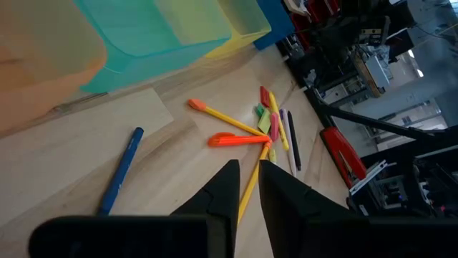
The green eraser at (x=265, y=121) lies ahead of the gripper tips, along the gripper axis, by 29.2 cm.
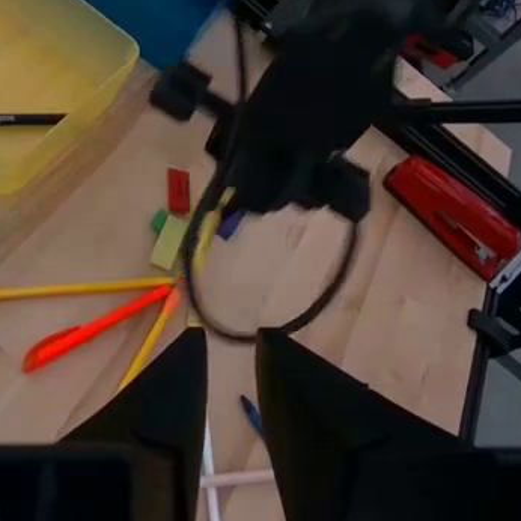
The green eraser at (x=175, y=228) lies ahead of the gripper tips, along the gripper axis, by 34.4 cm.
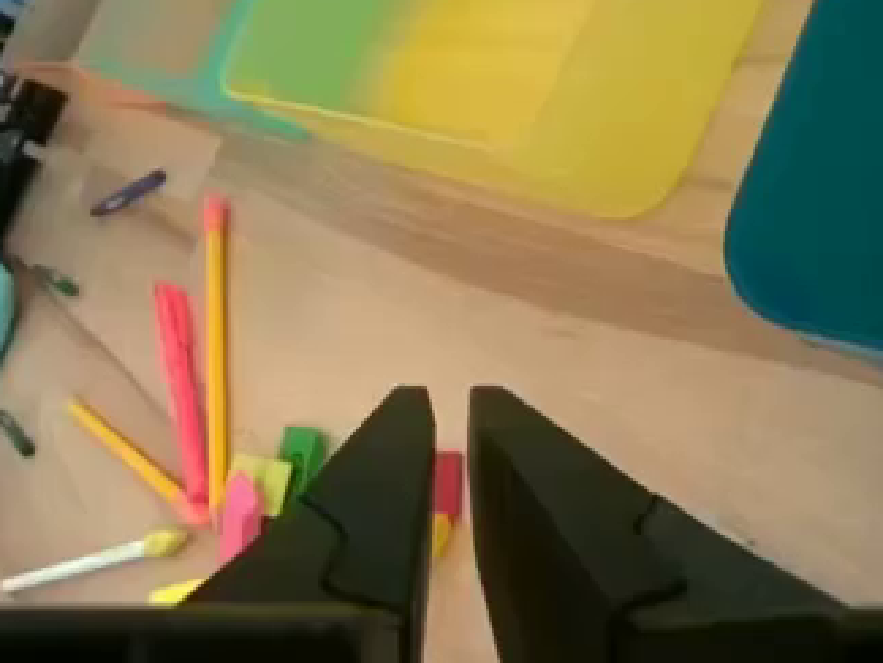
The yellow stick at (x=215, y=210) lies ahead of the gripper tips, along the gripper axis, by 33.7 cm.
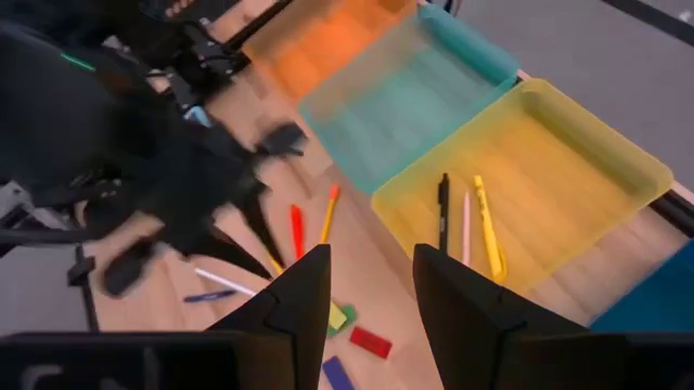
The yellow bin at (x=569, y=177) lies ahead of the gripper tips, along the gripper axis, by 31.1 cm.
